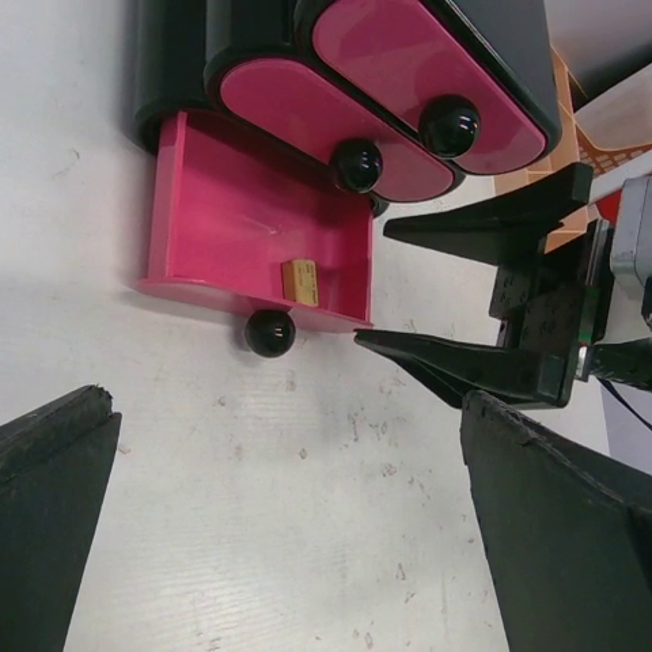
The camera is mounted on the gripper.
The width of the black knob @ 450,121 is three centimetres.
